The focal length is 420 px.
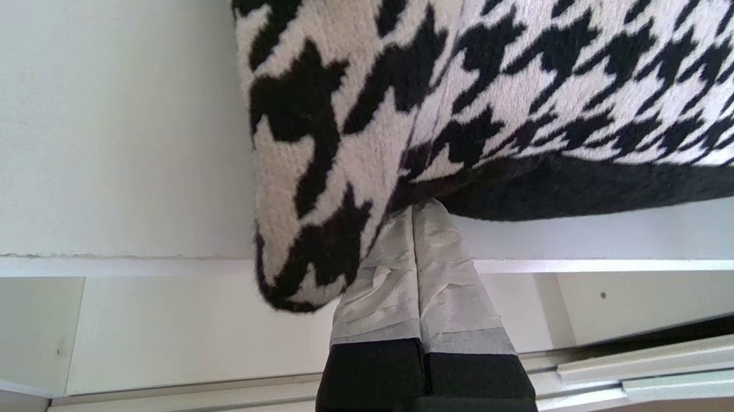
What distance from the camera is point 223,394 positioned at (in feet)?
1.709

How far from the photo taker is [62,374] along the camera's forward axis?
418 millimetres

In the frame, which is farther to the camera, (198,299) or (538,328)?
(538,328)

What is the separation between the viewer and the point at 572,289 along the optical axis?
74.6 cm

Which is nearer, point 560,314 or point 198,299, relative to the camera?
point 198,299

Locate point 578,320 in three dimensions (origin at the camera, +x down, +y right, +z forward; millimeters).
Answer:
(204, 379, 727)

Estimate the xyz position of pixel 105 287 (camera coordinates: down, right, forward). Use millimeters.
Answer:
(103, -329, 518)

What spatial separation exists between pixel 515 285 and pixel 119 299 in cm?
64.8

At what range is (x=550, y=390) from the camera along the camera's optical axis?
0.697m

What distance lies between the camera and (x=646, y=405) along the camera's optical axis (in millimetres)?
817

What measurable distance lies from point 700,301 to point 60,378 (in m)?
0.740

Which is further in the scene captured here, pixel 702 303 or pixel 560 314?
pixel 560 314

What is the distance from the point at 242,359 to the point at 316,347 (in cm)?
10.5

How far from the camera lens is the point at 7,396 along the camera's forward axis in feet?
1.003

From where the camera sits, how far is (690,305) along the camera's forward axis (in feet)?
1.720

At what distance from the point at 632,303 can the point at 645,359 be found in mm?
83

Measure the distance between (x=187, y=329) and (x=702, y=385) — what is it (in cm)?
71.8

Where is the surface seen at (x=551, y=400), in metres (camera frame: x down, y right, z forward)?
(0.331, 0.314, 0.686)

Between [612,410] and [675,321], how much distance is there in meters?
0.345

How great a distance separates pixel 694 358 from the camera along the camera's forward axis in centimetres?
51.1

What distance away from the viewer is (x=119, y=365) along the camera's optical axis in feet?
1.604
